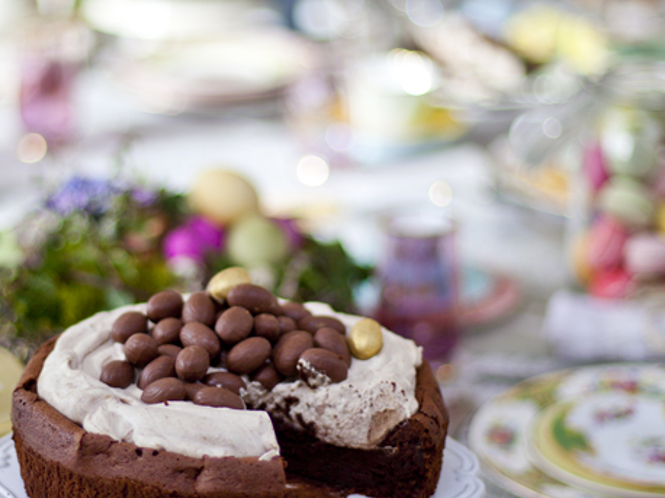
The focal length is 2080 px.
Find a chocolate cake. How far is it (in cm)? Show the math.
Location: (225, 423)
Edges: (16, 431), (443, 414)
Size in pixels = √((443 - 16)² + (431 - 414)²) = 427 px
True size ≈ 23.5 cm
Distance from the camera = focal length × true size / size in pixels = 2080 × 23.5 / 427 = 114.5 cm
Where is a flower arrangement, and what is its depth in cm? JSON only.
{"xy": [118, 260], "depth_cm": 151.3}
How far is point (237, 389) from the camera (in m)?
1.144
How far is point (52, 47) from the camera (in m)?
2.073
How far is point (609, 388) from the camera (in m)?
1.480
